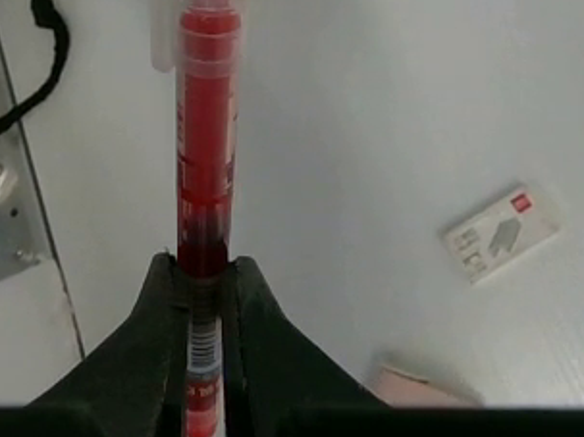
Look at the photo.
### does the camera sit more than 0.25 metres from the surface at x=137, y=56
yes

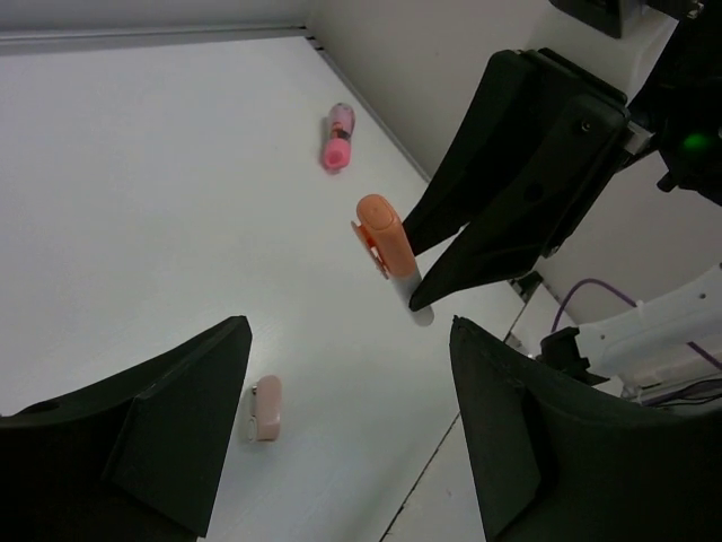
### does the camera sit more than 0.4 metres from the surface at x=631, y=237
yes

